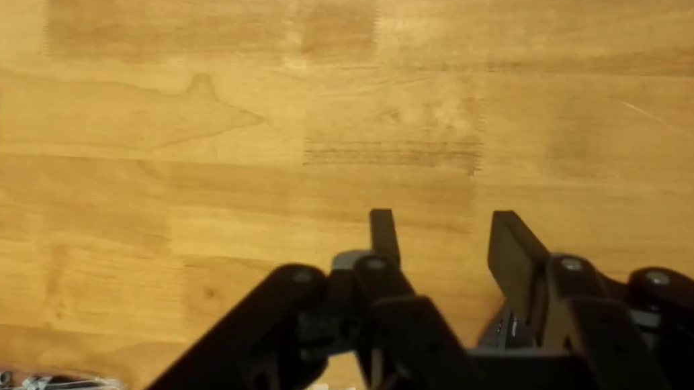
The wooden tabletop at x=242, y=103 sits 39.2 cm from the camera.
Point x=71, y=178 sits 42.1 cm from the camera.
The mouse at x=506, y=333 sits 36.6 cm from the camera.
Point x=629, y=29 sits 34.5 cm from the camera.
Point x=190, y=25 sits 39.0 cm from the camera.
